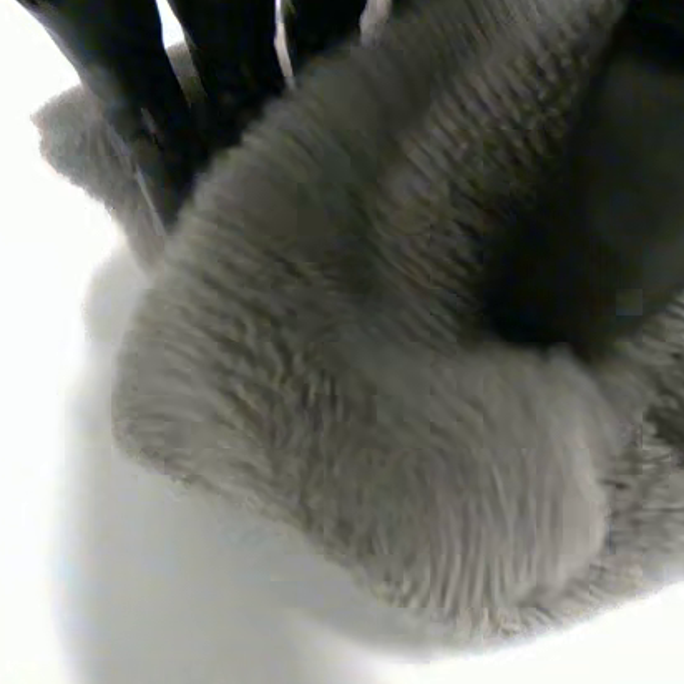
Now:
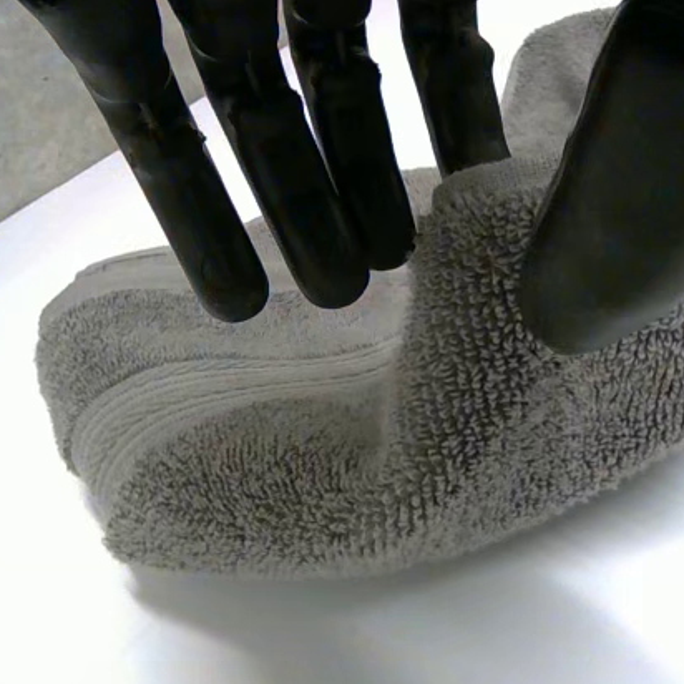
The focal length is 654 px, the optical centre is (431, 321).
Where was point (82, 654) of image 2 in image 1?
out of view
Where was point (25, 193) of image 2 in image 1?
out of view
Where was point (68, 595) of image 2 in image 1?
out of view
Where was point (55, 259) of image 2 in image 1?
out of view
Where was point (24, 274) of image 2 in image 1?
out of view
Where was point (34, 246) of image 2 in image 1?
out of view
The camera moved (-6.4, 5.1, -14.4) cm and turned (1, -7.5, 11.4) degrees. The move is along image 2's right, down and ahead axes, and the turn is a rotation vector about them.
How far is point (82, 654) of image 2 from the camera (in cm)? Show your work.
Match in image 1: out of view, so can't triangulate
Depth by eye ≈ 29.3 cm
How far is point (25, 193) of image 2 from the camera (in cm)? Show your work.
Match in image 1: out of view, so can't triangulate
Depth by eye ≈ 62.6 cm
